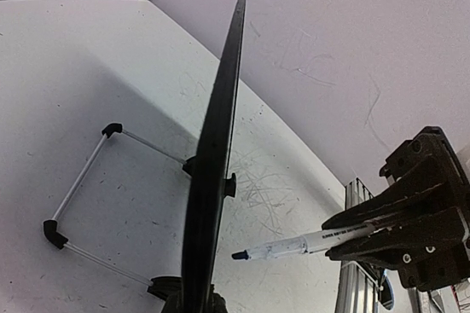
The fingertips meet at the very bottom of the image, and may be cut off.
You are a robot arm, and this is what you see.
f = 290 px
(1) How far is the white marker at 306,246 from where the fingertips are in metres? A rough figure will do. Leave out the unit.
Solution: 0.06
